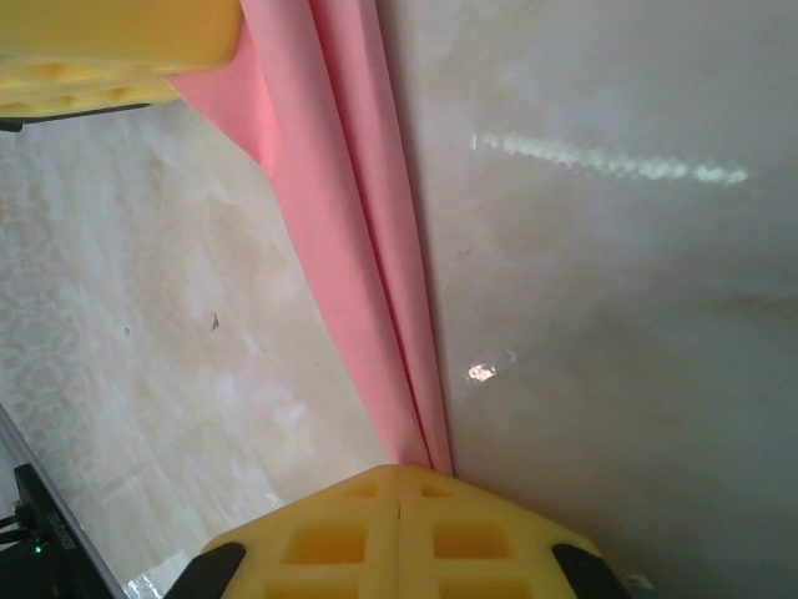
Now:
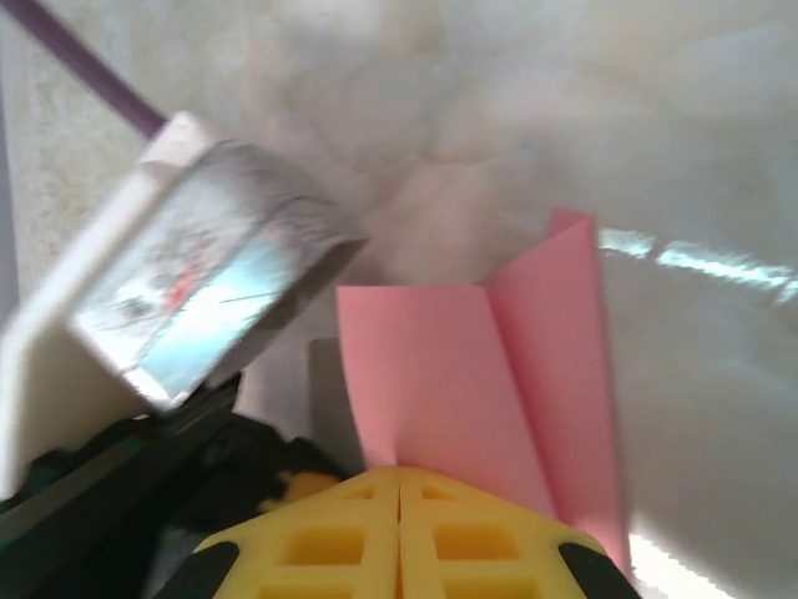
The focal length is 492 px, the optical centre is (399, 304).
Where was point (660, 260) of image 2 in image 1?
moved
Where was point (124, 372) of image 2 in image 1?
moved
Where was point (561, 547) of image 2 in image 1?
on the gripper
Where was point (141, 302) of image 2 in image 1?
moved
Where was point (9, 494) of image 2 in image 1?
out of view
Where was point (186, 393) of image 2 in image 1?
out of view
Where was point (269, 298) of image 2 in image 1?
moved
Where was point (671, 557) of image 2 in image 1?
out of view
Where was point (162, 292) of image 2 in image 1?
moved
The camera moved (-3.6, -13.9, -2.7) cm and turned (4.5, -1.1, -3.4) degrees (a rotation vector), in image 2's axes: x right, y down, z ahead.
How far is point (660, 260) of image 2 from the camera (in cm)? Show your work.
In image 1: it moved, so can't triangulate
Depth ≈ 8.3 cm
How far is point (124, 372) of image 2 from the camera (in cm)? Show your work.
In image 1: it moved, so can't triangulate
Depth ≈ 7.3 cm
